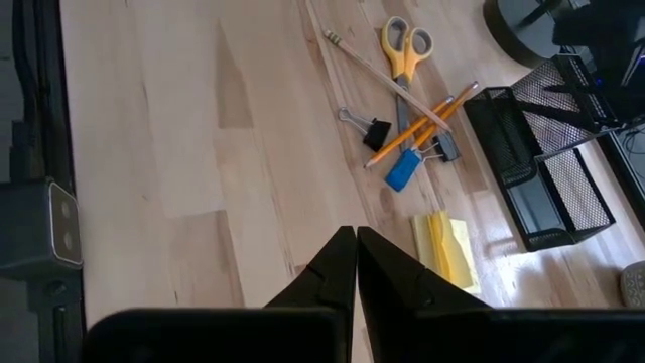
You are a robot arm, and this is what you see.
Prompt: What is the Euclidean distance between the surface at 339,57 and the surface at 138,200?
1) 21.1 inches
2) 4.6 inches
3) 9.8 inches
4) 2.1 inches
Response: 3) 9.8 inches

Prompt: What depth does the camera see the surface at 339,57 at?
1) 14.4 inches
2) 7.3 inches
3) 28.4 inches
Response: 1) 14.4 inches

Prompt: Of the surface at 119,92 and the surface at 400,189, which sits deeper in the scene?
1) the surface at 119,92
2) the surface at 400,189
Response: 2) the surface at 400,189

Prompt: When you look at this photo, can you tell me which of the two, the surface at 138,200 or the surface at 255,19, is positioned farther away from the camera that took it?
1) the surface at 255,19
2) the surface at 138,200
Response: 1) the surface at 255,19

Prompt: Depth estimate for the surface at 472,187, please.
1) 15.1 inches
2) 9.8 inches
Response: 1) 15.1 inches

Prompt: How much distance separates the camera from the surface at 216,304?
1) 33.5 inches
2) 17.5 inches
3) 9.1 inches
Response: 3) 9.1 inches

